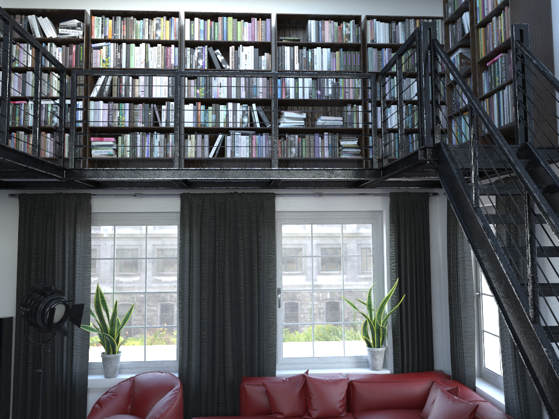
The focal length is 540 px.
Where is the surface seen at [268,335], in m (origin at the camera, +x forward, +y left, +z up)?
(5.24, 0.11, -1.22)

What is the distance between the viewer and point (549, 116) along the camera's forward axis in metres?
3.55

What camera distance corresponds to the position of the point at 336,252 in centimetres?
558

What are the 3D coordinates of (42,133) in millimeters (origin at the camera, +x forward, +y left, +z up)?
(5045, 2237, 723)

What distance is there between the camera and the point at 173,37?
204 inches

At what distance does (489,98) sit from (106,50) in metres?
3.52

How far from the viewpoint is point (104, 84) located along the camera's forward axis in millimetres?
5113

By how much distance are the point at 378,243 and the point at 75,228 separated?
3038 millimetres

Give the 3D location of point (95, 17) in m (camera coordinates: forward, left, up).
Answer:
(5.14, 1.78, 1.86)

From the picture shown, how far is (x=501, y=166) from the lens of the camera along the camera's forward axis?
330 cm

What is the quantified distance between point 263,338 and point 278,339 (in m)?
0.26

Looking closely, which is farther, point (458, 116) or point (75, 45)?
point (75, 45)

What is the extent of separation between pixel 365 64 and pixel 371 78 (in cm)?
77

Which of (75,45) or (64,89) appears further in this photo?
(75,45)

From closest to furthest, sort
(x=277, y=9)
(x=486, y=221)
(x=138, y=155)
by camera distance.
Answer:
(x=486, y=221), (x=138, y=155), (x=277, y=9)

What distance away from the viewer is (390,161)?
17.8 feet

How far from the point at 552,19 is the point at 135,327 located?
14.8 ft

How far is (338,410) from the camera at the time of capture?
4.75 meters

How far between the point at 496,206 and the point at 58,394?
4.24 meters

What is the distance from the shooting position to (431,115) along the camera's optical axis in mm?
5302

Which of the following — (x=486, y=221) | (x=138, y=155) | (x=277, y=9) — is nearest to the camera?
(x=486, y=221)

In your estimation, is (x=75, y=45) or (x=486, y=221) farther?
(x=75, y=45)

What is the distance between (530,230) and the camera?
2.32 m
